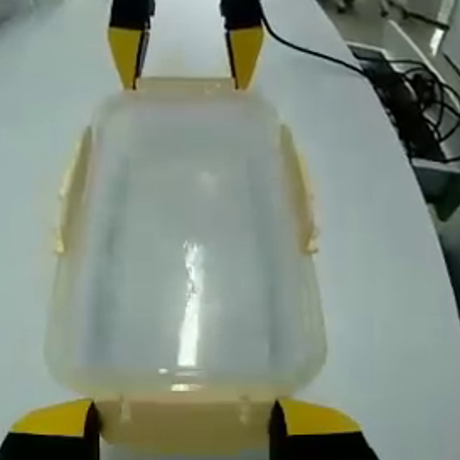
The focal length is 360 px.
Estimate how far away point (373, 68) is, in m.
0.522
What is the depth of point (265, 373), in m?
0.173
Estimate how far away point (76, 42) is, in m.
0.393
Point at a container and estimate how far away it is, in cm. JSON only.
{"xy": [187, 300], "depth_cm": 19.1}
